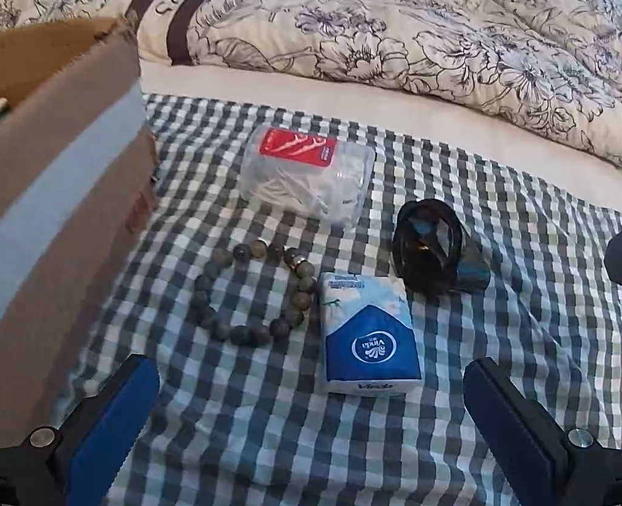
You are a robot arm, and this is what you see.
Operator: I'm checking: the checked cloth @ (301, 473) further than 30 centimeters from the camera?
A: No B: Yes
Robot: A: No
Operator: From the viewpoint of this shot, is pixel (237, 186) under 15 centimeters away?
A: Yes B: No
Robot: B: No
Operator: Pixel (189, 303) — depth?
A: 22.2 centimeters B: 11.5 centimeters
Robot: A: 22.2 centimeters
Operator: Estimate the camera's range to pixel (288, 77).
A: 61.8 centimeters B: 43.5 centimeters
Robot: B: 43.5 centimeters
